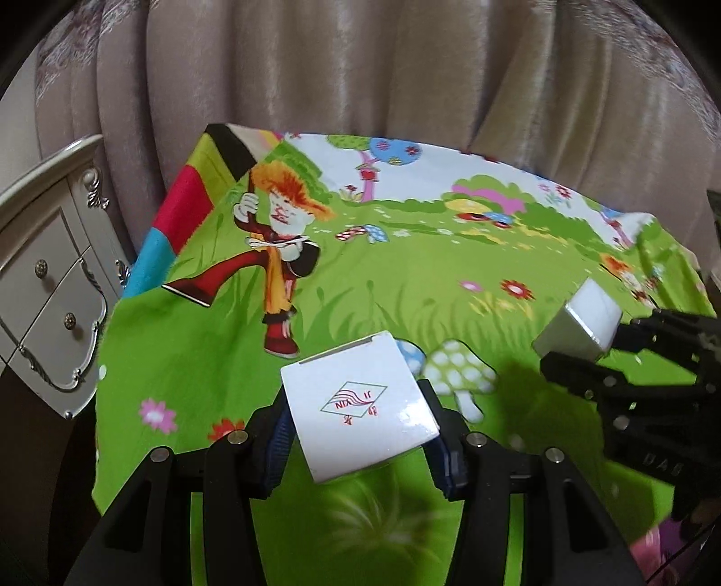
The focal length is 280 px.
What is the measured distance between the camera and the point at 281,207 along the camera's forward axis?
11.85 inches

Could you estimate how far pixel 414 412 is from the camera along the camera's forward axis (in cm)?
8.0

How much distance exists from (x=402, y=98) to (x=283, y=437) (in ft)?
1.770

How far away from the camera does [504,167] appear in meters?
0.459

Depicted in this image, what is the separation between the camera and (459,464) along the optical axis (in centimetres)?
6.6

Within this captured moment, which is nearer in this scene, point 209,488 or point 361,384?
point 209,488

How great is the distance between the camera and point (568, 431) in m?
0.148

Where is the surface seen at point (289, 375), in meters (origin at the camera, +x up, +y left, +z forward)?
(-0.021, 0.022, 0.089)

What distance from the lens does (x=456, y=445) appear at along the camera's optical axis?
72 mm

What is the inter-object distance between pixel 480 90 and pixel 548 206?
26.9 cm

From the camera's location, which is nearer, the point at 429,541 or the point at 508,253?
the point at 429,541

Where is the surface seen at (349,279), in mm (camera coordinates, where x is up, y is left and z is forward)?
(29, 6, 258)

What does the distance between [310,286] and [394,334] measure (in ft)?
0.290

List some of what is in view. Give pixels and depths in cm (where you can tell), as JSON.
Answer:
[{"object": "dresser", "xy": [45, 279]}, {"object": "green cartoon cloth", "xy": [383, 288], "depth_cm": 25.1}, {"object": "red diamond logo", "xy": [355, 405], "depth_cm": 8.1}, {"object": "plain box", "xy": [581, 322], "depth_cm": 10.5}]

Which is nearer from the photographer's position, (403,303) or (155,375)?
(155,375)

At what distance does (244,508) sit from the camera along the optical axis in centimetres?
4.9

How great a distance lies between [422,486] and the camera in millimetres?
132

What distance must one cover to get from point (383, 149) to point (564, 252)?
364 mm
